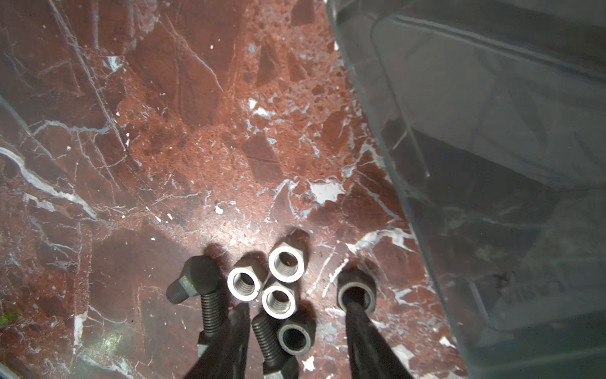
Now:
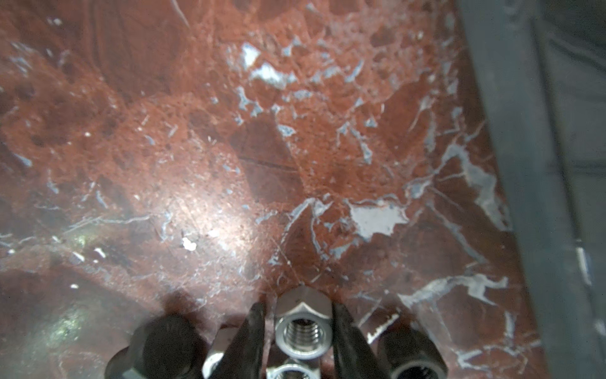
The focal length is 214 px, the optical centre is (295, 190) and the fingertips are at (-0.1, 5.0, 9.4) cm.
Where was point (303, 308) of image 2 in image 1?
[285, 245]
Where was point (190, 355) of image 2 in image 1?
[216, 281]
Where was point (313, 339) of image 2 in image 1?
[292, 270]
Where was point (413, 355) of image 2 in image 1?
[352, 279]
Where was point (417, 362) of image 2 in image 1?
[354, 283]
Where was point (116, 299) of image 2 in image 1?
[175, 248]
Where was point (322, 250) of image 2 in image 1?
[295, 212]
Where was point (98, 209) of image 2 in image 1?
[171, 190]
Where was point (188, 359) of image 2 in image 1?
[215, 283]
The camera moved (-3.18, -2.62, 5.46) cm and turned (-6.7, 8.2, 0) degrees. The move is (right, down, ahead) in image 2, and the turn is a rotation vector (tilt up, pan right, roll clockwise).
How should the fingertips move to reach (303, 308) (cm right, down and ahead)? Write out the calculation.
In image 1: (285, 245)
Lens distortion: small
With the camera's turn undone = (285, 245) rotated by (6.7, -8.2, 0) degrees = (254, 220)
Disparity in y = 220 - 308 = -88 px
Pixels from centre = 220 - 190 = 30 px
Depth = (focal length * move down - pixels from centre * move ahead) / disparity = (214 * (-2.62) - 30 * 5.46) / (-88) = (-560.68 - 163.8) / (-88) = -724.48 / (-88) = 8.2 cm
Right of the camera ≈ 0.3 cm
Down from the camera ≈ 4.2 cm
From the fingertips = (right, down, depth) - fingertips = (0.3, 4.2, 8.2) - (-0.1, 5.0, 9.4) = (0.4, -0.8, -1.2) cm
Between the fingers? maybe
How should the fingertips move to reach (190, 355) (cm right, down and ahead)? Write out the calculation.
In image 1: (216, 281)
Lens distortion: small
With the camera's turn undone = (216, 281) rotated by (6.7, -8.2, 0) degrees = (183, 258)
Disparity in y = 258 - 355 = -97 px
Pixels from centre = 258 - 190 = 68 px
Depth = (focal length * move down - pixels from centre * move ahead) / disparity = (214 * (-2.62) - 68 * 5.46) / (-97) = (-560.68 - 371.28) / (-97) = -931.96 / (-97) = 9.6 cm
Right of the camera ≈ -4.7 cm
Down from the camera ≈ 6.9 cm
From the fingertips = (right, down, depth) - fingertips = (-4.7, 6.9, 9.6) - (-0.1, 5.0, 9.4) = (-4.6, 1.9, 0.2) cm
Between the fingers? maybe
